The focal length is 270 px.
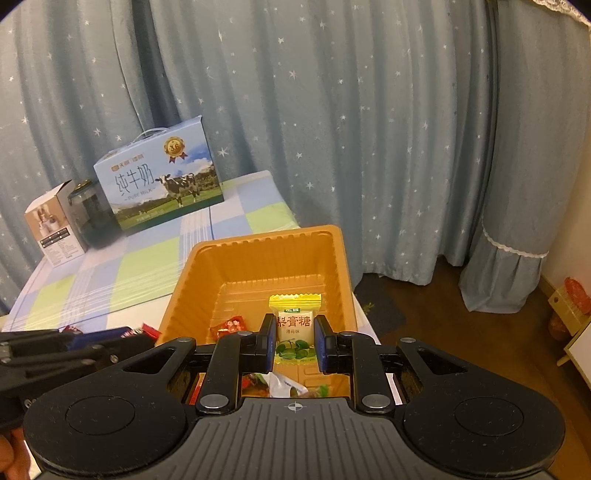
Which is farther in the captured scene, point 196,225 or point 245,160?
point 245,160

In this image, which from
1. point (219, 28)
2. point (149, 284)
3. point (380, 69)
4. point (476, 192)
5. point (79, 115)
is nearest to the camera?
point (149, 284)

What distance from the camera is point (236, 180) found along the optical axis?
72.9cm

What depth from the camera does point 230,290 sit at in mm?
403

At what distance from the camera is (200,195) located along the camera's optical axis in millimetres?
609

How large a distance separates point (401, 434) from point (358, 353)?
0.118 feet

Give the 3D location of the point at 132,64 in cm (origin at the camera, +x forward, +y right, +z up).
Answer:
(49.2, -41.9, 49.3)

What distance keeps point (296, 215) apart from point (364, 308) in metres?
0.58

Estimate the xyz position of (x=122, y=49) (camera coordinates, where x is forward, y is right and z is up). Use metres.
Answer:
(0.450, -0.443, 0.526)

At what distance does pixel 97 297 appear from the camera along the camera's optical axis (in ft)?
1.42

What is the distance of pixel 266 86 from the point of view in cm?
67.8

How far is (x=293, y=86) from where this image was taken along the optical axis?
2.269ft

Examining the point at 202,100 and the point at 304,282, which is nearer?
the point at 304,282

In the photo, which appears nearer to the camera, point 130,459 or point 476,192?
point 130,459

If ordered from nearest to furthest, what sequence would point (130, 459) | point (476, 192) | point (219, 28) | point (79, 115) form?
point (130, 459), point (219, 28), point (79, 115), point (476, 192)

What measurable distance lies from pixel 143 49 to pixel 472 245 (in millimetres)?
1541

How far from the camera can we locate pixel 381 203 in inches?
43.39

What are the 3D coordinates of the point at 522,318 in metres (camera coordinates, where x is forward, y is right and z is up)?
(1.012, 1.136, -0.317)

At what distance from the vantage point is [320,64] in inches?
26.11

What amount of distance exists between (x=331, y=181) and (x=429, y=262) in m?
0.65

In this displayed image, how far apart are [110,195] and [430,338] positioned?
1.26 metres

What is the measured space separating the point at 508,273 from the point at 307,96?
1.05 m

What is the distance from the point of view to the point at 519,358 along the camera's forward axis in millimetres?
875
